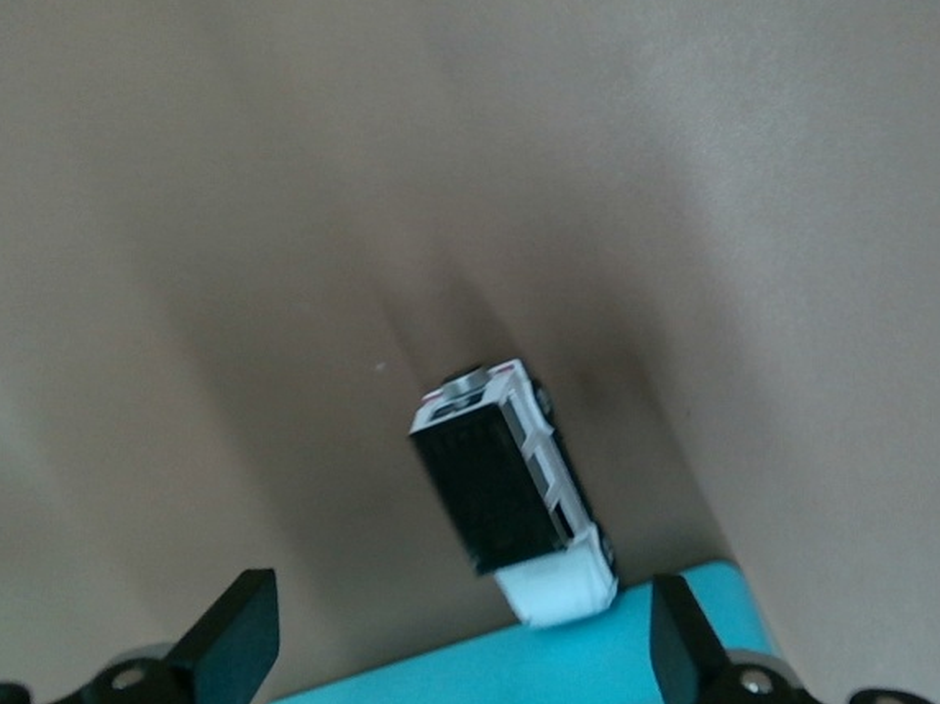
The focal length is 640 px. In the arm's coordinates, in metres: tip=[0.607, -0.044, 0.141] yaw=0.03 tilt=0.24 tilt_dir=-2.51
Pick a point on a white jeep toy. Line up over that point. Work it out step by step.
White jeep toy: at (514, 491)
Where the gripper would land: (527, 453)
Error right in the picture ≈ -0.005 m
Error up in the picture ≈ -0.014 m
Picture right, in the arm's axes = (cos(yaw), sin(yaw)) = (cos(0.03), sin(0.03)) = (1.000, 0.030)
Picture up, in the arm's axes = (-sin(yaw), cos(yaw)) = (-0.030, 1.000)
Move = error right · picture right + error up · picture up = -0.005 · (1.000, 0.030) + (-0.014) · (-0.030, 1.000) = (-0.005, -0.014) m
Target = tip + move = (0.607, -0.044) + (-0.005, -0.014) = (0.602, -0.058) m
Distance to move = √((-0.005)² + (-0.014)²) = 0.015 m
Lined up already (within 0.02 m)? 0.015 < 0.02, so yes
